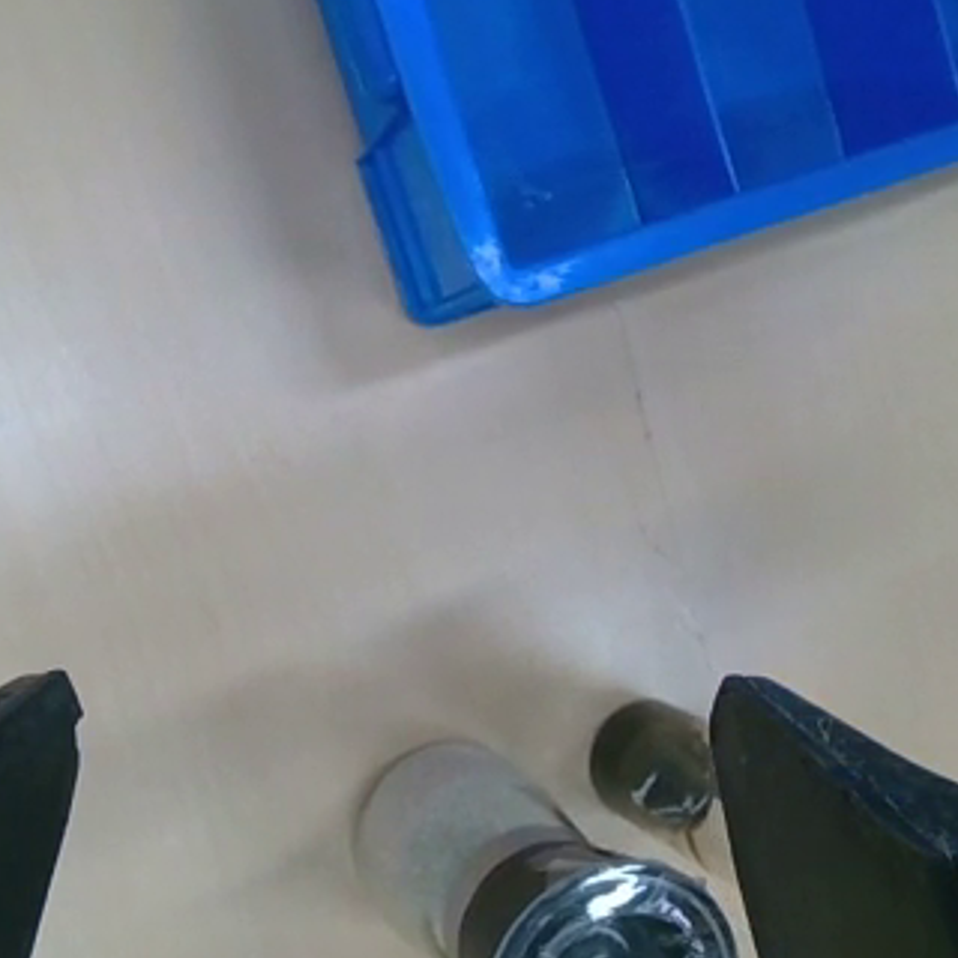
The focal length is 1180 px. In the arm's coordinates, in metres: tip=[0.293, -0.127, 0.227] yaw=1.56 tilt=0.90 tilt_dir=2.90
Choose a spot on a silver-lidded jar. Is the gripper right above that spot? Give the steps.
Silver-lidded jar: pixel (594, 956)
Where the gripper would land: (224, 605)
Offset right in the image ≈ 0.067 m
Offset up in the image ≈ -0.072 m
Image right, in the arm's axes = (cos(yaw), sin(yaw)) = (cos(1.56), sin(1.56)) = (0.011, 1.000)
Image up, in the arm's axes = (-sin(yaw), cos(yaw)) = (-1.000, 0.011)
Move = offset right × image right + offset up × image up = 0.067 × (0.011, 1.000) + (-0.072) × (-1.000, 0.011) = (0.073, 0.066) m
Target = tip + move = (0.293, -0.127) + (0.073, 0.066) = (0.366, -0.061) m
Length of the move = √(0.073² + 0.066²) = 0.098 m
Lined up (within 0.02 m)? 0.098 ≥ 0.02, so no
